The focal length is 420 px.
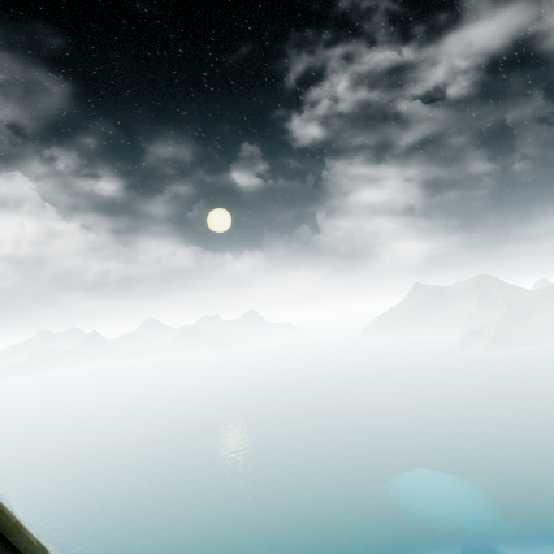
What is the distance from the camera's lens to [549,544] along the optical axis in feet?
237

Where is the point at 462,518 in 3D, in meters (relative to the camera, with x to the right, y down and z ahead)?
(34.16, 42.62, 80.35)

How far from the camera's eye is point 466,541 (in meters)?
77.1

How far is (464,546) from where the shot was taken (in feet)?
251

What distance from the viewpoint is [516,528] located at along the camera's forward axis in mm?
77161

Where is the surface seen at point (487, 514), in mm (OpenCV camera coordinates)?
(38940, 42290, 80676)

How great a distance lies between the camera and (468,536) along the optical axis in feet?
255

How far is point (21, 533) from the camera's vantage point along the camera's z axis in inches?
212

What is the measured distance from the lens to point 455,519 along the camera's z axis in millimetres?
80509

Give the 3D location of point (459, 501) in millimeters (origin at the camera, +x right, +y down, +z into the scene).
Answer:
(35576, 41827, 84457)

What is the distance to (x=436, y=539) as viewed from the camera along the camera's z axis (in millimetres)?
79035

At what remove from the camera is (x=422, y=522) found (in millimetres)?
82845
